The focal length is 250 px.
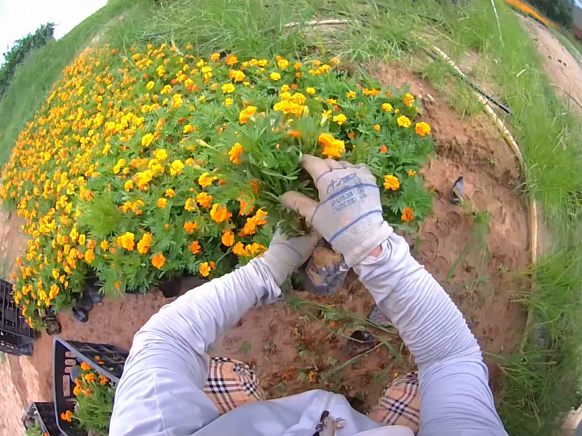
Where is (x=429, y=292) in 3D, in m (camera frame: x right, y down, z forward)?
(0.162, 0.086, 0.252)

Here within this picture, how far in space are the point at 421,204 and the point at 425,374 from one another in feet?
1.11

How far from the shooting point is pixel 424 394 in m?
0.22

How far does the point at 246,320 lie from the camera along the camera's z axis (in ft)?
2.28

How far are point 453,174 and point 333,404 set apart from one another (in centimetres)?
87.1

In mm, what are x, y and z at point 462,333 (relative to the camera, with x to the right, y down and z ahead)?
(213, 141, 233)

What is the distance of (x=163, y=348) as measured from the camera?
0.24 metres

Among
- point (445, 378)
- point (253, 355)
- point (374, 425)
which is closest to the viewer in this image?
point (445, 378)

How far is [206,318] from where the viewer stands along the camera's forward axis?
0.989 feet

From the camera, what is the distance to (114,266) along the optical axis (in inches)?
20.42

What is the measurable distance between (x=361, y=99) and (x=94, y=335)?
4.337 ft

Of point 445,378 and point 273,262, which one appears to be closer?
point 445,378

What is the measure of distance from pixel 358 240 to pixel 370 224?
2.2cm

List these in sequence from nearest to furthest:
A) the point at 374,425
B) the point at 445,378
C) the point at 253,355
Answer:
1. the point at 445,378
2. the point at 374,425
3. the point at 253,355

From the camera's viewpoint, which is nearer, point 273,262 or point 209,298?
point 209,298

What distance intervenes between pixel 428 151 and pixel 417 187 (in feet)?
0.47

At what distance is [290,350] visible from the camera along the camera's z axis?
0.63 metres

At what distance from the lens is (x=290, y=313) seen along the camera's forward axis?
68.8cm

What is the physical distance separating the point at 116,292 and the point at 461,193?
134.0cm

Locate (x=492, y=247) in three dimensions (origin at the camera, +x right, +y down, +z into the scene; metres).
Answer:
(0.708, 0.098, 0.671)

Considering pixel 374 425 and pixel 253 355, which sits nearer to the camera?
pixel 374 425

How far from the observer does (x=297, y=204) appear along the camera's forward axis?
30.2cm

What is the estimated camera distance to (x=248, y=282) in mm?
345
